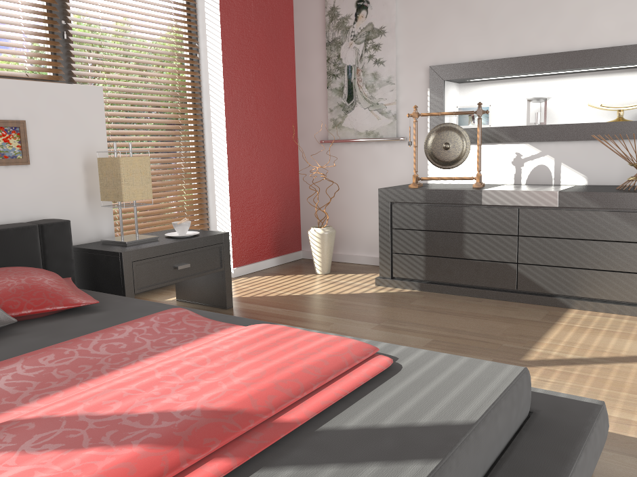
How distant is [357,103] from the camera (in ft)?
14.0

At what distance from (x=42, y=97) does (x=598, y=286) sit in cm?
285

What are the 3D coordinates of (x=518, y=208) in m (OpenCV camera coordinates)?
(1.07, -0.16, 3.22)

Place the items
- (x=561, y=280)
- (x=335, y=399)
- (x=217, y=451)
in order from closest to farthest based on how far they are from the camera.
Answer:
(x=217, y=451) → (x=335, y=399) → (x=561, y=280)

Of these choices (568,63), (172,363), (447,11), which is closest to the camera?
(172,363)

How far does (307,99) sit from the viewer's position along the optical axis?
4.53 metres

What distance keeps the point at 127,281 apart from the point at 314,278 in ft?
5.03

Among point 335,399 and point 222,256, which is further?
point 222,256

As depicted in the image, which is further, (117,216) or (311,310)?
(117,216)

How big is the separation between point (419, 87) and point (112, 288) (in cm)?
239

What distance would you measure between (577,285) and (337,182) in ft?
6.40

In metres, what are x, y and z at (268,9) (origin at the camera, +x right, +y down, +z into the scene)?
(-0.36, -1.62, 4.25)

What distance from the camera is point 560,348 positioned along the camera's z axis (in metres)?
2.51

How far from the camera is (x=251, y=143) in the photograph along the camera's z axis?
419 cm

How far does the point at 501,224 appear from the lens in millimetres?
3262

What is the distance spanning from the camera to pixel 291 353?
1.48m

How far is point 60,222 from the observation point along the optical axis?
2.72m

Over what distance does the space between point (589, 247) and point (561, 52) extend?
3.97 ft

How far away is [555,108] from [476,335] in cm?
183

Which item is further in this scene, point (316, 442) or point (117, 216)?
point (117, 216)

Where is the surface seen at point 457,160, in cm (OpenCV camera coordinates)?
(83, -47, 360)

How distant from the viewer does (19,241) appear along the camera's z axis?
2565 millimetres

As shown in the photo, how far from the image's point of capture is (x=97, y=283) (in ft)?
9.29
